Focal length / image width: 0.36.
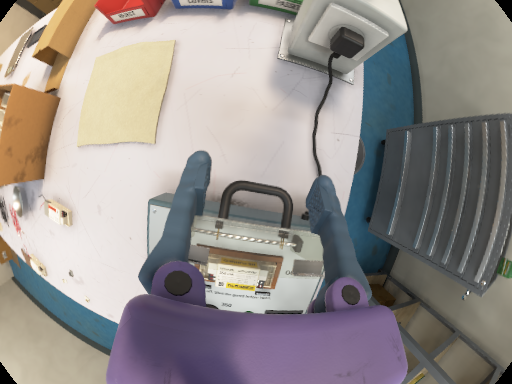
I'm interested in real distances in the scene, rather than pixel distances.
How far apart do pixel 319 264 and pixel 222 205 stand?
0.086 metres

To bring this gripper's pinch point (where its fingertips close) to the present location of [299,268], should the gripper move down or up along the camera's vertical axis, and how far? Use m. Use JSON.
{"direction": "down", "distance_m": 0.064}

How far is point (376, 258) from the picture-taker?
1228 millimetres

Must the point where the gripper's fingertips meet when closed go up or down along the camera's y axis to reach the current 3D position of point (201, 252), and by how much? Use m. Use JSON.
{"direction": "down", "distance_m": 0.049}

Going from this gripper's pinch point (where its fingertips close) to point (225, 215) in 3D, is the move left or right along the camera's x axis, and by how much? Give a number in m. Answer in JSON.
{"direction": "left", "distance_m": 0.027}

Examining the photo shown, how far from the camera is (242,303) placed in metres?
0.238

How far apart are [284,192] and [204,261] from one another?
7.9 cm

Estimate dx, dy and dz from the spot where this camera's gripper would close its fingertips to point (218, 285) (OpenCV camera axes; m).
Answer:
(-0.050, 0.122, 0.067)

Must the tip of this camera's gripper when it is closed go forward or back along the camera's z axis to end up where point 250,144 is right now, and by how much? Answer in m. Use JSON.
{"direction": "forward", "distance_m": 0.140}

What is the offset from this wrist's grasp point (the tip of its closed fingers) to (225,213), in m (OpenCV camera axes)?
(-0.027, 0.025, 0.001)

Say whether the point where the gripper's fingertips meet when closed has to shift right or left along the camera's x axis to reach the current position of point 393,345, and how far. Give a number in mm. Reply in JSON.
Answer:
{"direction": "right", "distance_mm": 37}

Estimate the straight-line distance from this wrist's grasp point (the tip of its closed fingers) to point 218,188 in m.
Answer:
0.158

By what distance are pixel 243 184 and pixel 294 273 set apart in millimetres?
76

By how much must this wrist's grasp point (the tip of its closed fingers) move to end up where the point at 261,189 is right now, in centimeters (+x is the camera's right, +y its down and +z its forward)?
(0.0, 0.7, 0.7)

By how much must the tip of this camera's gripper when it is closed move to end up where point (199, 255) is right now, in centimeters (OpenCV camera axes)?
(-4.2, 5.2, -2.0)

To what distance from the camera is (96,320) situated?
1.103 meters

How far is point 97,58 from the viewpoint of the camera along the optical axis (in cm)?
21.0

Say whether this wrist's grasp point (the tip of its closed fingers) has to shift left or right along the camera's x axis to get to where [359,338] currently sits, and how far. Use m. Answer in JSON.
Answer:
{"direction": "right", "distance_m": 0.024}

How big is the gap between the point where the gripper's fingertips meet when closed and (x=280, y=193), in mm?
20

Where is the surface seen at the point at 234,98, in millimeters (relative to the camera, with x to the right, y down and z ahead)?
(-34, -146, 263)
